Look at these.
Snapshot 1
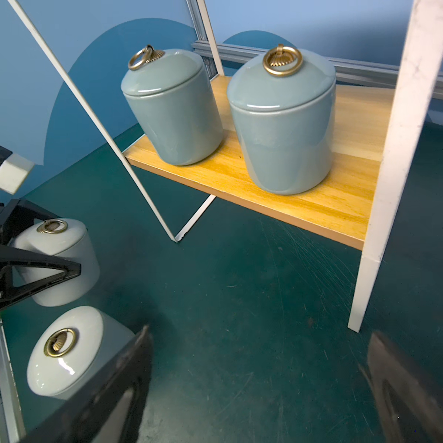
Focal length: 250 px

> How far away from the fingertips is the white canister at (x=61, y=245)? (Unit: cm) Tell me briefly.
Roughly 27.8 cm.
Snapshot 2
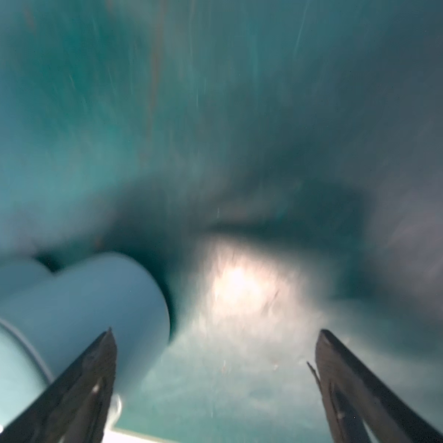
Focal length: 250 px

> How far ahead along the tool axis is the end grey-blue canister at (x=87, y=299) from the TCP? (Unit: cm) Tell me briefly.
Something like 3.1 cm.
